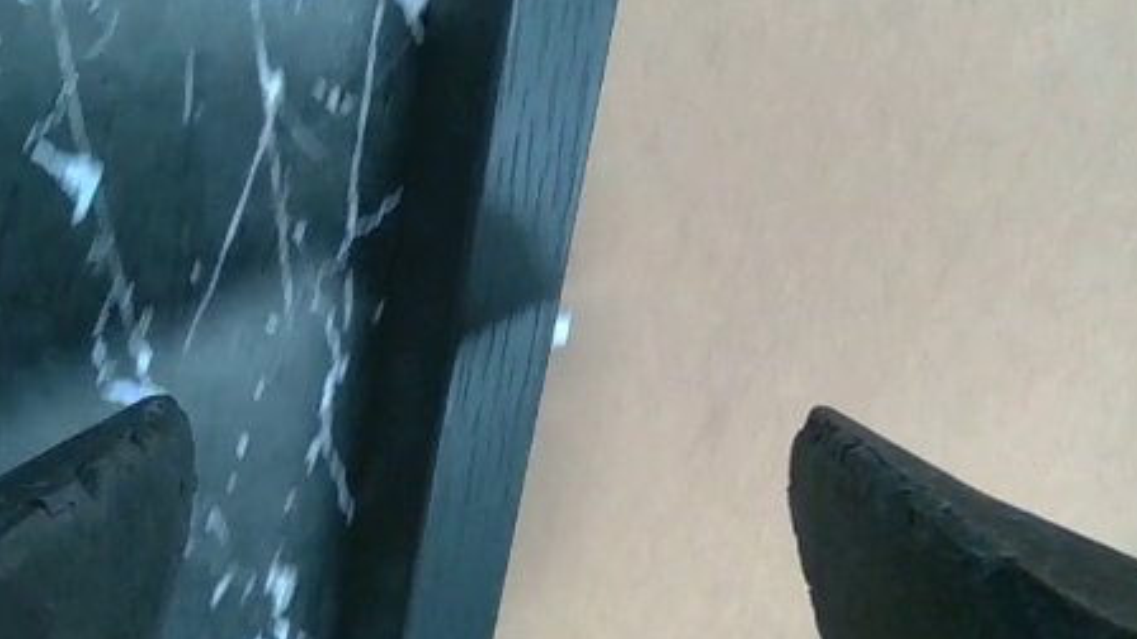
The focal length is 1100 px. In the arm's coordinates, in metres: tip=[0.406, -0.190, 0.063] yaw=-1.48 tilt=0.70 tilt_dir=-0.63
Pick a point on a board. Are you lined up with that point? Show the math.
Board: at (1074, 49)
Going straight down, the gripper lands at: (365, 312)
Error right in the picture ≈ 0.150 m
Error up in the picture ≈ 0.036 m
Picture right, in the arm's axes = (cos(yaw), sin(yaw)) = (cos(-1.48), sin(-1.48)) = (0.091, -0.996)
Picture up, in the arm's axes = (-sin(yaw), cos(yaw)) = (0.996, 0.091)
Move = error right * picture right + error up * picture up = 0.150 * (0.091, -0.996) + 0.036 * (0.996, 0.091) = (0.050, -0.146) m
Target = tip + move = (0.406, -0.190) + (0.050, -0.146) = (0.456, -0.336) m
Length of the move = sqrt(0.050^2 + (-0.146)^2) = 0.154 m
Lined up (within 0.02 m)? 0.154 >= 0.02, so no
